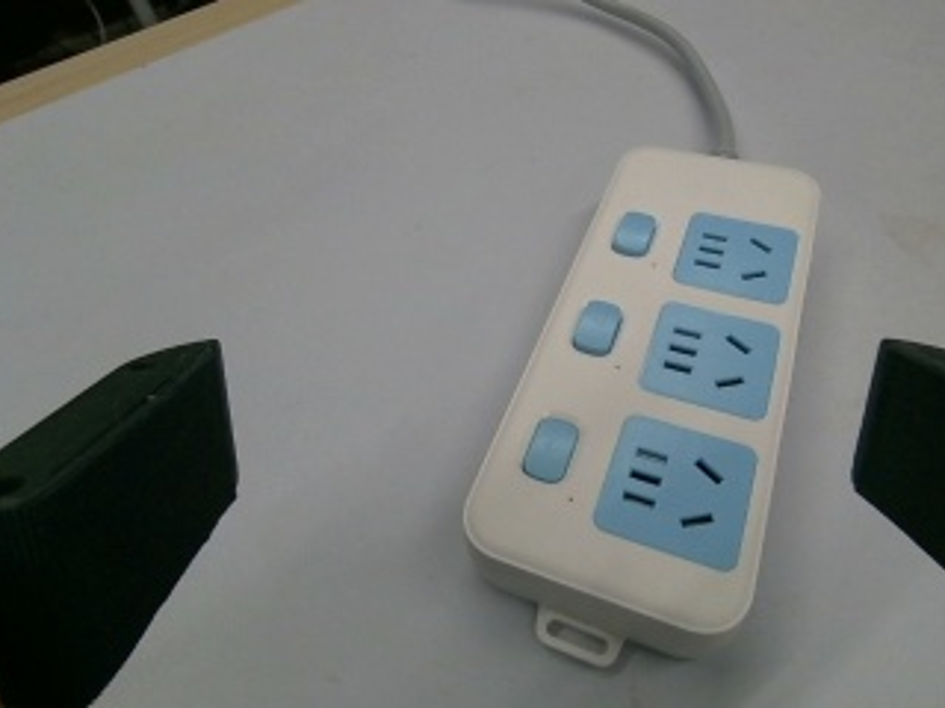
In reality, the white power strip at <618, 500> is 0.069 m wide.
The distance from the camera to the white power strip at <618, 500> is 0.158 m.
